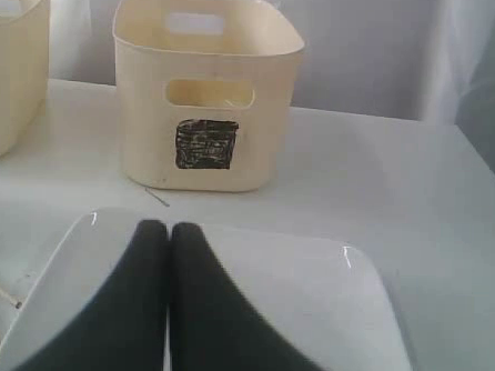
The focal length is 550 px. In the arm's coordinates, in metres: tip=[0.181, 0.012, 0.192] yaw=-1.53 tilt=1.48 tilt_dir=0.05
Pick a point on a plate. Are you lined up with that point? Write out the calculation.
Plate: at (314, 311)
Going straight down, the gripper lands: below the picture
Error right in the picture ~ 0.112 m
Error up in the picture ~ 0.203 m
Picture right, in the arm's axes = (cos(yaw), sin(yaw)) = (cos(-1.53), sin(-1.53)) = (0.041, -0.999)
Picture up, in the arm's axes = (-sin(yaw), cos(yaw)) = (0.999, 0.041)
Move = error right * picture right + error up * picture up = 0.112 * (0.041, -0.999) + 0.203 * (0.999, 0.041) = (0.207, -0.104) m
New position = tip + move = (0.181, 0.012) + (0.207, -0.104) = (0.388, -0.092) m
Distance to move = sqrt(0.207**2 + (-0.104)**2) = 0.232 m
Lined up (within 0.02 m)? 0.232 >= 0.02, so no
